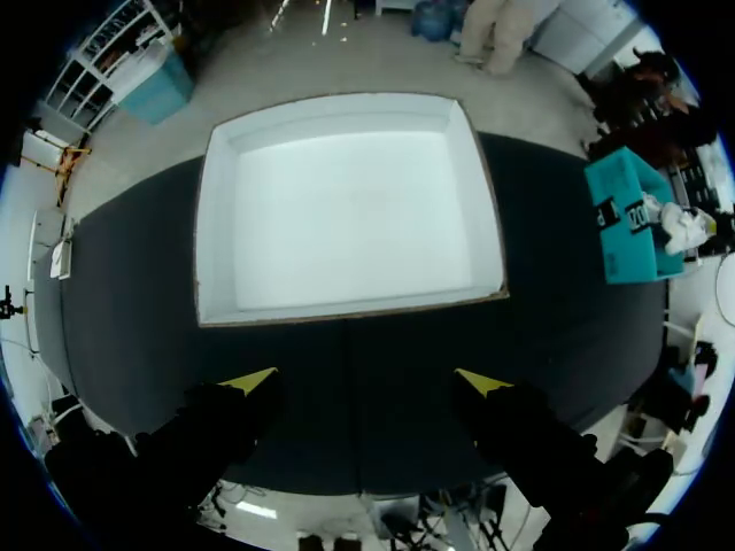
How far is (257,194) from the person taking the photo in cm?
35.1

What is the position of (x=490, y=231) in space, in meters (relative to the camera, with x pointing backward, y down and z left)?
(-0.270, -0.062, -0.152)

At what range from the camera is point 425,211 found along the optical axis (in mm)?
355

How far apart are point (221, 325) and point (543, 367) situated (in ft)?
1.732

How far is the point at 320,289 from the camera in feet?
1.142

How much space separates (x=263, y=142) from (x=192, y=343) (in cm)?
37.5

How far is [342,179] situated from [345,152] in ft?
0.172

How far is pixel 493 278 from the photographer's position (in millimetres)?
277

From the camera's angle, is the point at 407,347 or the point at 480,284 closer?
the point at 480,284

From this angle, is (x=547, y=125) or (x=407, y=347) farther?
(x=547, y=125)

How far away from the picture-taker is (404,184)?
0.355 meters

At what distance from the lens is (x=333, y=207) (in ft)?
1.156

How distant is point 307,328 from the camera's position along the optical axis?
13.60 inches

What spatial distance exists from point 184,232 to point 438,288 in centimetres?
45.5

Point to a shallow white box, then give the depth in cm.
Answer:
[346, 207], 35.3 cm

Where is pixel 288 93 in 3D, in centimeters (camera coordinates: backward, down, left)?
(-38.2, -40.1, 17.0)

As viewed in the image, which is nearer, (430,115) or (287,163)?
(430,115)

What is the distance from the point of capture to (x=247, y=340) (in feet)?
1.125
